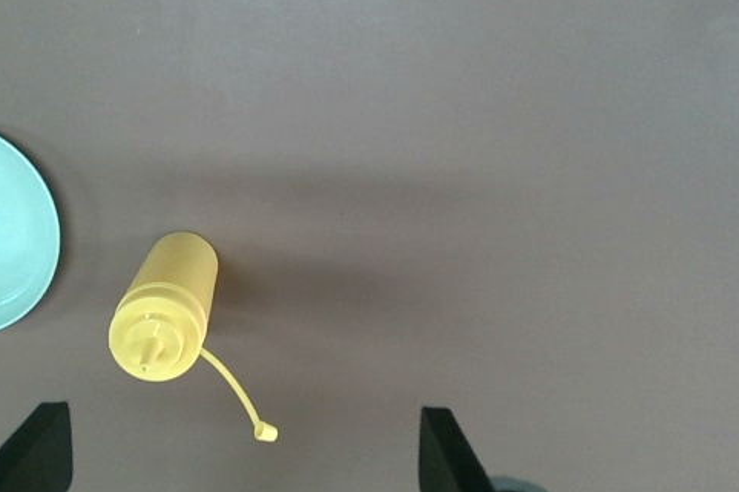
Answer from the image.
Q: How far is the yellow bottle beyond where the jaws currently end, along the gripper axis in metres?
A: 0.211
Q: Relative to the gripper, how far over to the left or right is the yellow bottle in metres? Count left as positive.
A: 0.071
